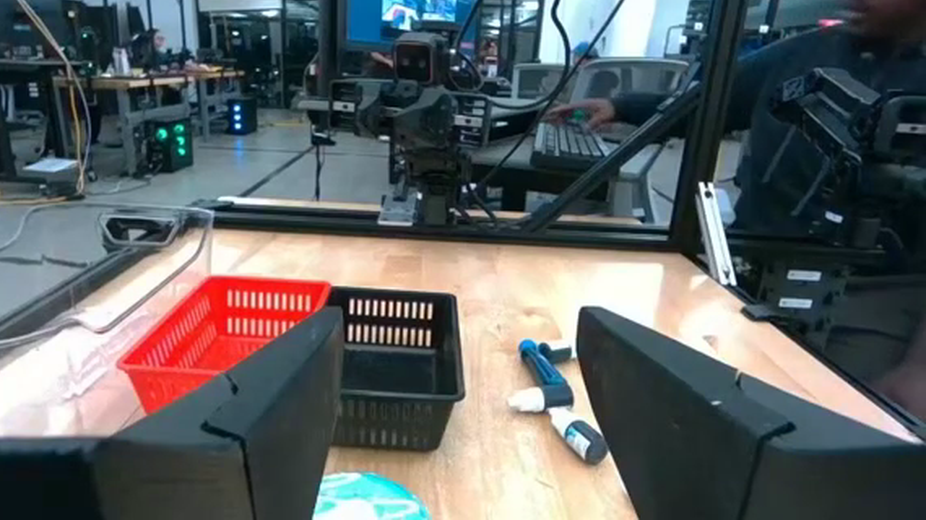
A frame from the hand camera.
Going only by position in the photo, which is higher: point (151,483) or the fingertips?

The fingertips.

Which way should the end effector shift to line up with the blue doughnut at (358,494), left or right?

Left.

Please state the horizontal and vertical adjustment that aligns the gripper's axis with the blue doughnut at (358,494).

Left 0.038 m / down 0.169 m.

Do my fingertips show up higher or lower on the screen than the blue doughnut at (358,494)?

Higher.

